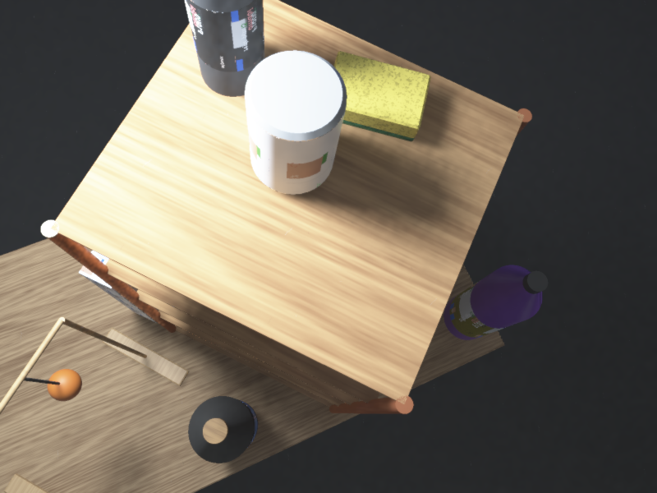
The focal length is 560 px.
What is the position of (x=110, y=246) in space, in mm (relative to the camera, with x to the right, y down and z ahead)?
(-182, 0, 470)

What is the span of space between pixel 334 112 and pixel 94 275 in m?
0.484

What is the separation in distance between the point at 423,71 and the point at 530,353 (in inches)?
67.41

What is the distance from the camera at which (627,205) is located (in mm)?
2242

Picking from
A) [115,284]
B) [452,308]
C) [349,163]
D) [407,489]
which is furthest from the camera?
[407,489]

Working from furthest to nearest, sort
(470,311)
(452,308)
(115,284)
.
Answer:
(452,308) → (470,311) → (115,284)

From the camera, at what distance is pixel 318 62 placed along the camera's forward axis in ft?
1.351

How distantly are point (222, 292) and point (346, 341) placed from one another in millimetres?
111

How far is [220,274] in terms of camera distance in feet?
1.549

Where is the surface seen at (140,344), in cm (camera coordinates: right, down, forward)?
(-33.7, 17.5, 100.5)

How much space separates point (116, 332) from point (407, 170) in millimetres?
705

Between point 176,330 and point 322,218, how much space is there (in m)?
0.621

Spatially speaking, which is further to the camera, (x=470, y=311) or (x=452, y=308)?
(x=452, y=308)

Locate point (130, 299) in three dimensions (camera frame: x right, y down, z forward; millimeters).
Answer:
(-256, 68, 726)

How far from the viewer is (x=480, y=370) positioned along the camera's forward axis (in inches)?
78.77

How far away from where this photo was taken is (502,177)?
87.64 inches

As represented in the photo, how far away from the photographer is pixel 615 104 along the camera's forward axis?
7.783 ft

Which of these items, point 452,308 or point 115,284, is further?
point 452,308

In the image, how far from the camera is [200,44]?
0.459m

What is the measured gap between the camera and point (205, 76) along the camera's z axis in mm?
506

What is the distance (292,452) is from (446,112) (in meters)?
1.576

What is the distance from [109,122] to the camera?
2142mm

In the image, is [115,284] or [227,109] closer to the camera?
[227,109]
